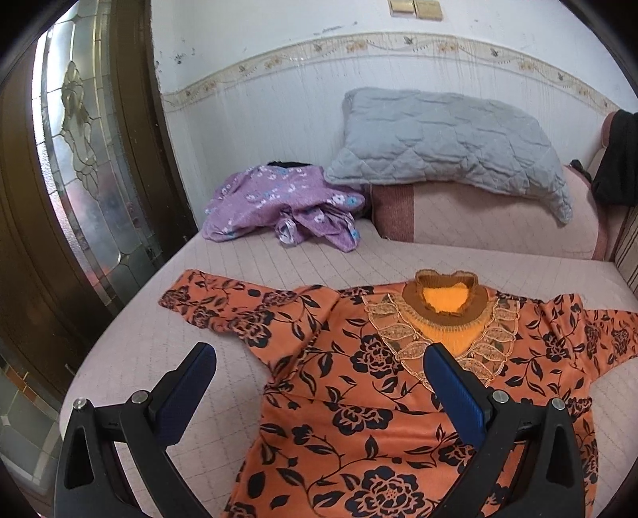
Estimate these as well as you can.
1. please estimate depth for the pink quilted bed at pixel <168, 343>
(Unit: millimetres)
359
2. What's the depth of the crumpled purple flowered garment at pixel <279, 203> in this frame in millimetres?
510
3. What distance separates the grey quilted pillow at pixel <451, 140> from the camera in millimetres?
395
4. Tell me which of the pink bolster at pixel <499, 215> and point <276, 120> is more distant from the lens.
point <276, 120>
